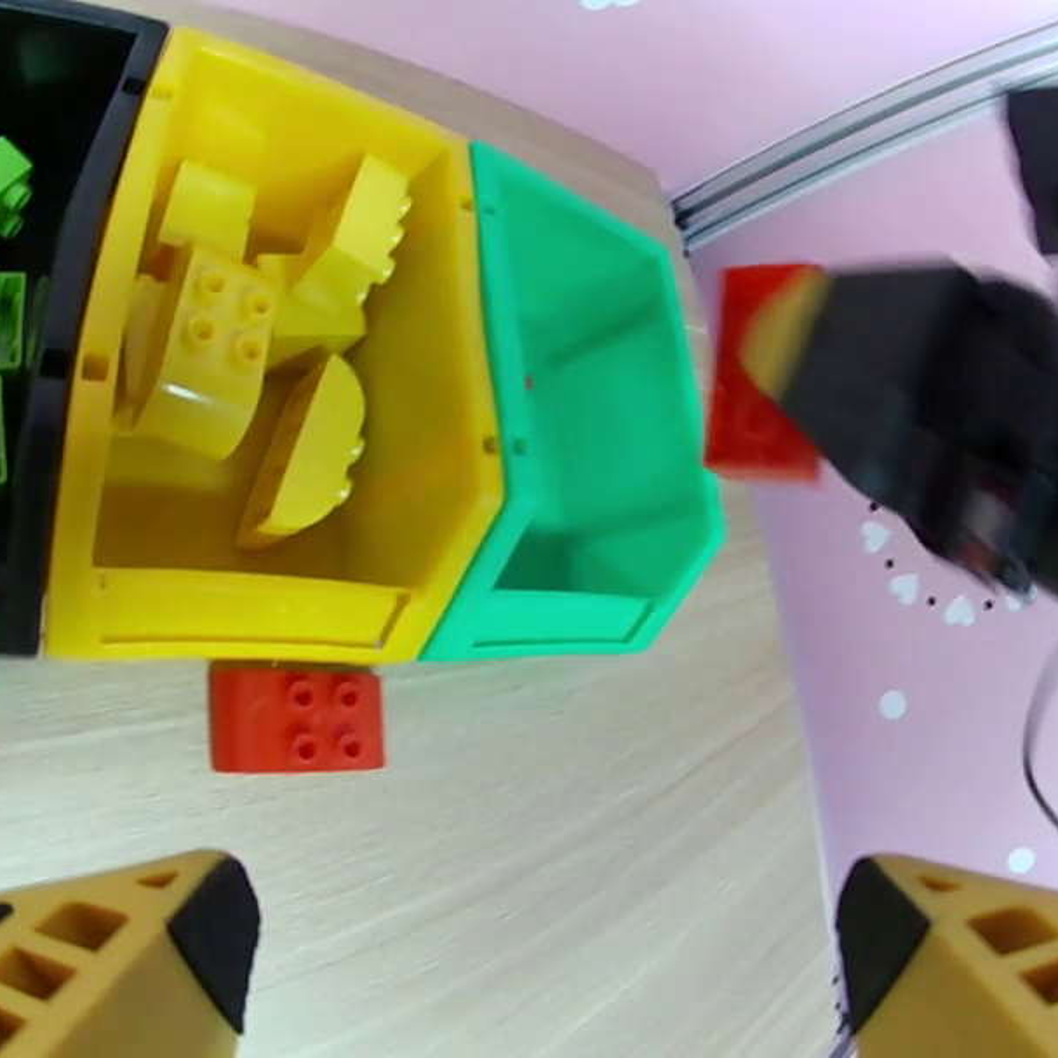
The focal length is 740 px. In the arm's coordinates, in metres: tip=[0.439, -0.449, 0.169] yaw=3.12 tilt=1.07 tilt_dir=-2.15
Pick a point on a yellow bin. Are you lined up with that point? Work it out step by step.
Yellow bin: at (152, 578)
Spot straight below the gripper: (192, 826)
Error right in the image ~ -0.032 m
Error up in the image ~ 0.062 m
Image right, in the arm's axes = (cos(yaw), sin(yaw)) = (cos(3.12), sin(3.12)) = (-1.000, 0.022)
Image up, in the arm's axes = (-sin(yaw), cos(yaw)) = (-0.022, -1.000)
Move = error right * image right + error up * image up = -0.032 * (-1.000, 0.022) + 0.062 * (-0.022, -1.000) = (0.031, -0.063) m
Target = tip + move = (0.439, -0.449) + (0.031, -0.063) = (0.470, -0.512) m
Length of the move = sqrt(0.031**2 + (-0.063)**2) = 0.070 m
Lined up (within 0.02 m)? 0.070 >= 0.02, so no
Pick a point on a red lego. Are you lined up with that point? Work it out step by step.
Red lego: at (282, 717)
Spot straight below the gripper: (192, 826)
Error right in the image ~ 0.021 m
Error up in the image ~ 0.037 m
Image right, in the arm's axes = (cos(yaw), sin(yaw)) = (cos(3.12), sin(3.12)) = (-1.000, 0.022)
Image up, in the arm's axes = (-sin(yaw), cos(yaw)) = (-0.022, -1.000)
Move = error right * image right + error up * image up = 0.021 * (-1.000, 0.022) + 0.037 * (-0.022, -1.000) = (-0.022, -0.037) m
Target = tip + move = (0.439, -0.449) + (-0.022, -0.037) = (0.417, -0.486) m
Length of the move = sqrt((-0.022)**2 + (-0.037)**2) = 0.043 m
Lined up (within 0.02 m)? 0.043 >= 0.02, so no
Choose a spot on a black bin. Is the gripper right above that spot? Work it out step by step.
Black bin: at (40, 75)
Spot straight below the gripper: (192, 826)
Error right in the image ~ -0.124 m
Error up in the image ~ 0.199 m
Image right, in the arm's axes = (cos(yaw), sin(yaw)) = (cos(3.12), sin(3.12)) = (-1.000, 0.022)
Image up, in the arm's axes = (-sin(yaw), cos(yaw)) = (-0.022, -1.000)
Move = error right * image right + error up * image up = -0.124 * (-1.000, 0.022) + 0.199 * (-0.022, -1.000) = (0.120, -0.202) m
Target = tip + move = (0.439, -0.449) + (0.120, -0.202) = (0.559, -0.651) m
Length of the move = sqrt(0.120**2 + (-0.202)**2) = 0.235 m
Lined up (within 0.02 m)? 0.235 >= 0.02, so no
